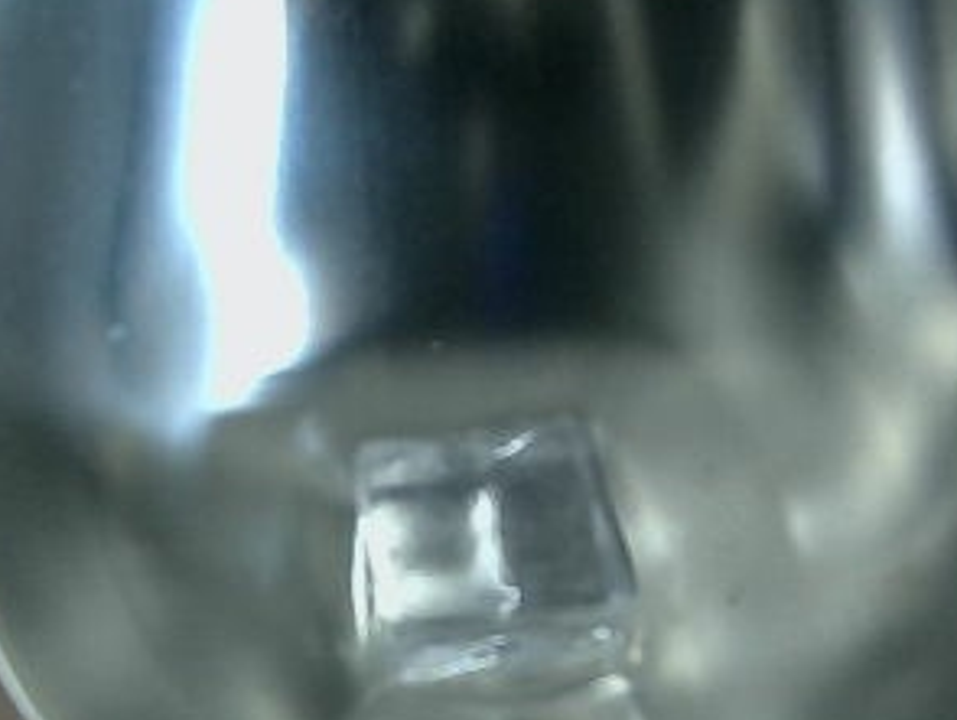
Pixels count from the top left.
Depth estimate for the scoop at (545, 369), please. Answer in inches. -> Approximately 6.0 inches.
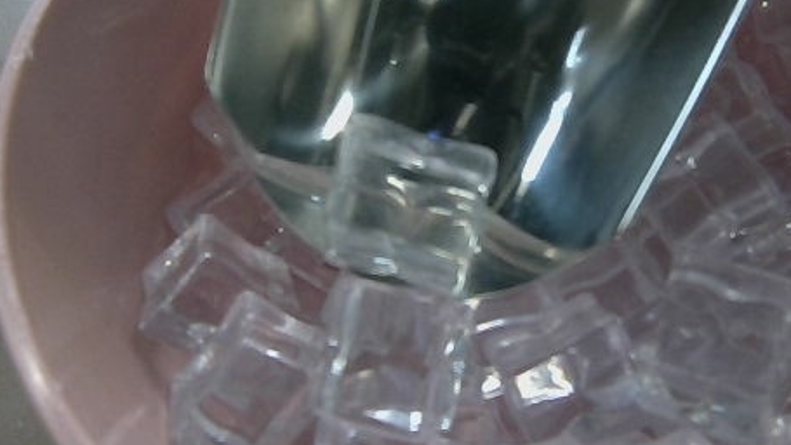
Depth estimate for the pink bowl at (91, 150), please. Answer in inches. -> Approximately 7.0 inches.
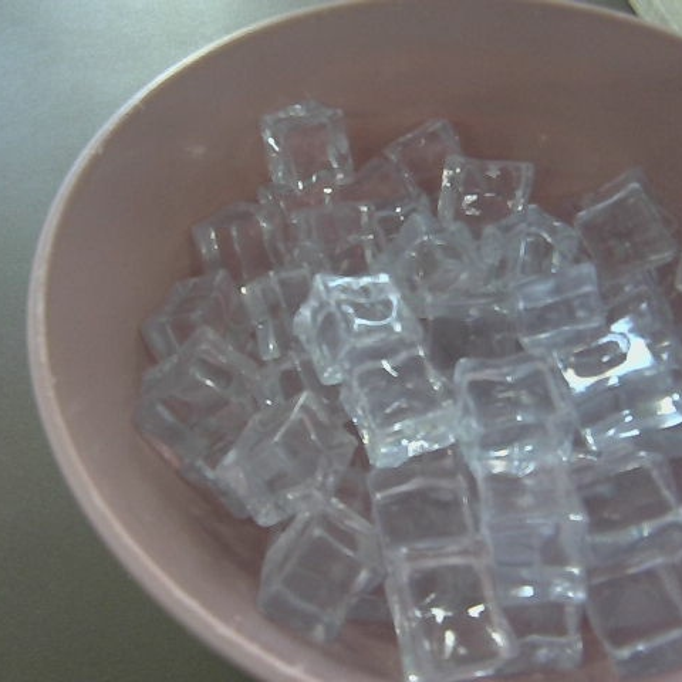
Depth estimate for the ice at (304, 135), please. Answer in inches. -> Approximately 8.7 inches.
